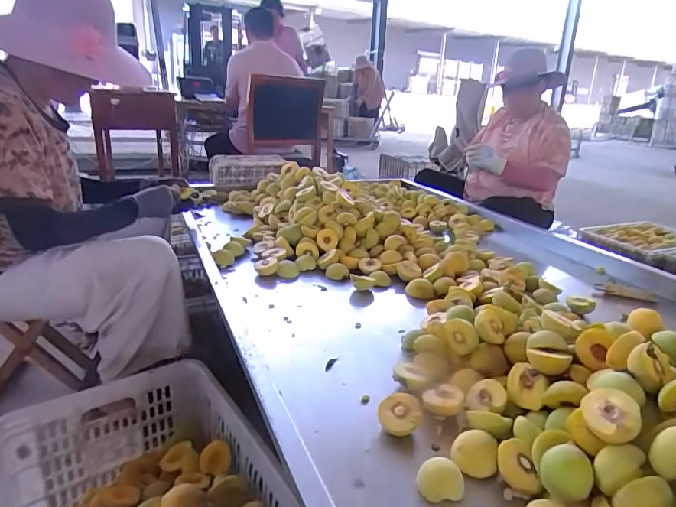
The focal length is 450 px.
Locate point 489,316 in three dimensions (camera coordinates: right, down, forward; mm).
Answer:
(262, 109, 775)

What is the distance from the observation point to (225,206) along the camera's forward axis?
1.695 metres

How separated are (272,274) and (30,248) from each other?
20.60 inches

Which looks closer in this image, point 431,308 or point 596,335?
point 596,335

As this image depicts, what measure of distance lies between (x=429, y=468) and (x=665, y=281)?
1017mm

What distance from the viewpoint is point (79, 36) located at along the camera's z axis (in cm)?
92.4

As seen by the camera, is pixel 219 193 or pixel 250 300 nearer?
pixel 250 300

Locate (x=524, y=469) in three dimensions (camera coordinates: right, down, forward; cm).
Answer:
(22.5, 26.0, 54.9)

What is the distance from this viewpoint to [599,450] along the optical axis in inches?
20.46

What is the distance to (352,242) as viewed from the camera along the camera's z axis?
130.6 centimetres

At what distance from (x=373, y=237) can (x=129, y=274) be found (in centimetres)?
63.7

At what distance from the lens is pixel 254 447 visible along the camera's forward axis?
807mm

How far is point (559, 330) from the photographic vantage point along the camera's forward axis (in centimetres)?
72.1

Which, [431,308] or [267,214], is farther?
[267,214]

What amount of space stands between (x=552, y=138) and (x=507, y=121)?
0.787 feet

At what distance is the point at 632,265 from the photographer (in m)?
1.271

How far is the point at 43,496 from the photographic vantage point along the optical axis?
2.928ft

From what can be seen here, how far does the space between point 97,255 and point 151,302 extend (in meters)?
0.158

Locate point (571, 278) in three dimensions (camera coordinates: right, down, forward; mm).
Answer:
(697, 75, 1325)

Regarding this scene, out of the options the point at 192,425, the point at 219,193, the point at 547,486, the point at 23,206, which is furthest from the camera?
the point at 219,193

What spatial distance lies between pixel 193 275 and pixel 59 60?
0.847m

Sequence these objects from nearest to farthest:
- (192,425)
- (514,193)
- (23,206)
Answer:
(23,206), (192,425), (514,193)

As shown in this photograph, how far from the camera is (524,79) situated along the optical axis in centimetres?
191.9
